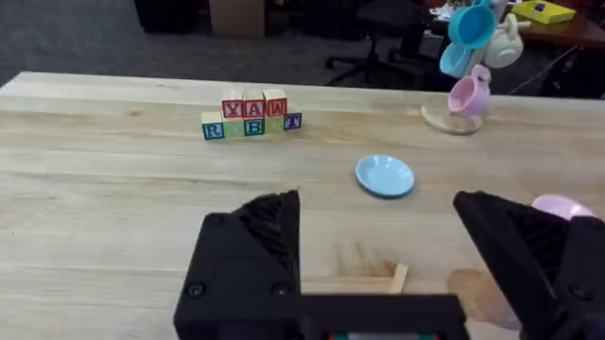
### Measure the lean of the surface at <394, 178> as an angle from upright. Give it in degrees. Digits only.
84

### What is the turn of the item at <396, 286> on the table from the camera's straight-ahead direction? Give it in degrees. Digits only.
24

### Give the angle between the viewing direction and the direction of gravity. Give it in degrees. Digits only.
48

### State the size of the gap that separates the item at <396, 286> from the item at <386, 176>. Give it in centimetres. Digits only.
10.2

